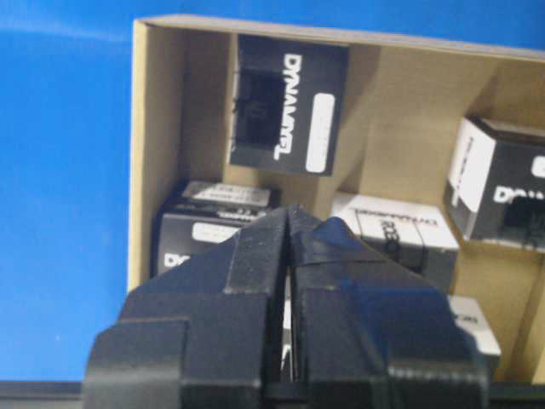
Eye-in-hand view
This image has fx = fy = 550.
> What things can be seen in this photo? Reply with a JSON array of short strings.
["open cardboard box", "small printed boxes", "gripper fingers", "blue surface"]
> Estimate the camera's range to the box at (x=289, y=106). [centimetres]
23.9
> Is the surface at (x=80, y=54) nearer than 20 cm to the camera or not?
No
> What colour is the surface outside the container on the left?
Bright blue
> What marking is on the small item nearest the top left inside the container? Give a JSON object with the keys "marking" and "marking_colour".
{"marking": "large printed lettering running sideways", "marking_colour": "white"}
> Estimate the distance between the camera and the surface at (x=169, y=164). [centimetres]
28.4
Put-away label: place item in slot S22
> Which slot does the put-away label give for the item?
S22
